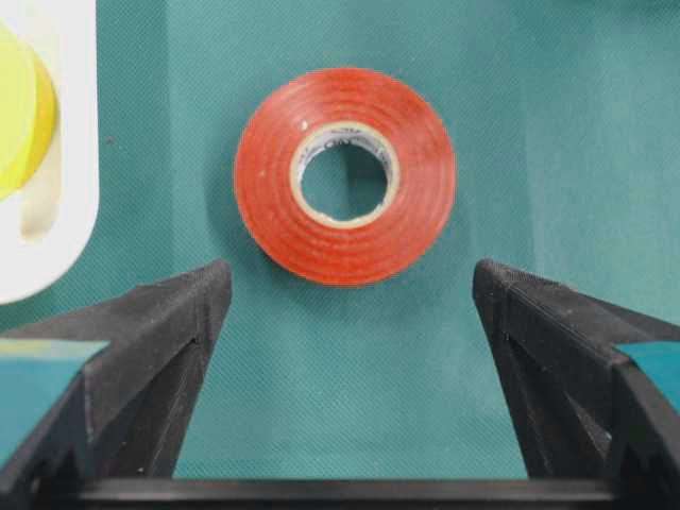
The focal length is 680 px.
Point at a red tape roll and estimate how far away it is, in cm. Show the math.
Position in the image: (326, 108)
Edge pixels: (267, 253), (422, 98)
Span in the image = √((422 - 267)² + (253 - 98)²) = 219 px
Real span ≈ 7.4 cm
Distance = focal length · real span / span in the image = 680 · 7.4 / 219 = 23.0 cm
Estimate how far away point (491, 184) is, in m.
0.24
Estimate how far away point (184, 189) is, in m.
0.24
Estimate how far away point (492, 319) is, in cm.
14.7
